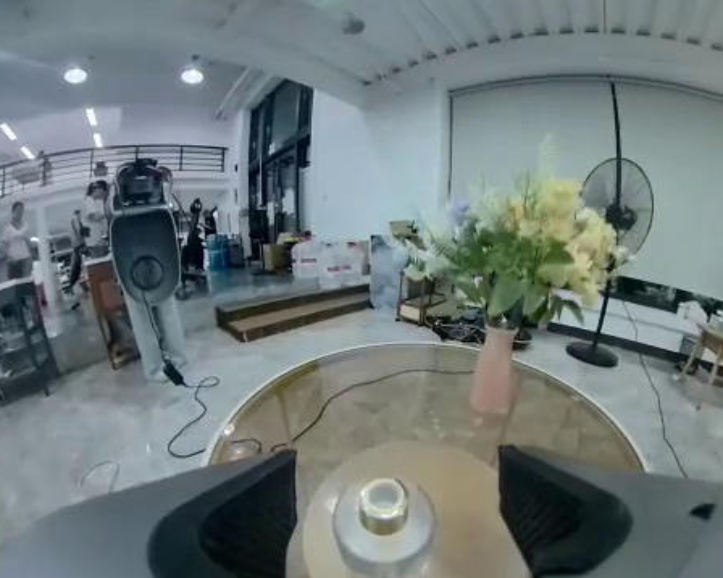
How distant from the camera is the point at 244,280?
343.4 centimetres

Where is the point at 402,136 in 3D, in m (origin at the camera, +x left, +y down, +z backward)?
(-0.454, -1.878, -2.780)

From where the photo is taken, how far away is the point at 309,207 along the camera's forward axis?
4.650m

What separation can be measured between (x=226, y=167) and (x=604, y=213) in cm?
834.2

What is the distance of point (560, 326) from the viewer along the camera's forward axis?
1.757 m

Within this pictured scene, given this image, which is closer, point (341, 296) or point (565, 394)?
point (565, 394)

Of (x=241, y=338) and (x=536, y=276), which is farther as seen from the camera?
(x=241, y=338)

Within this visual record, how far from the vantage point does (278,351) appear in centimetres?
161.6

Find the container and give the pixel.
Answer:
(380, 522)

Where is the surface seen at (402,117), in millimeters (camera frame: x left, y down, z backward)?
(-445, -2132, -2732)

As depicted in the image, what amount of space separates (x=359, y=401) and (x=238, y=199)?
716.4 centimetres

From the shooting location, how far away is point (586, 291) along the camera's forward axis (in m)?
0.188

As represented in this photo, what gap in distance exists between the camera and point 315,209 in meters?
4.070

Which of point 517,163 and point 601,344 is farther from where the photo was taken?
point 517,163

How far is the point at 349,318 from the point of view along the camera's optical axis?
7.621 ft

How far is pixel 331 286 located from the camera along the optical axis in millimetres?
2889

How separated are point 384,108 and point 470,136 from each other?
1.189 meters

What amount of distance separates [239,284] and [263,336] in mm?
1389
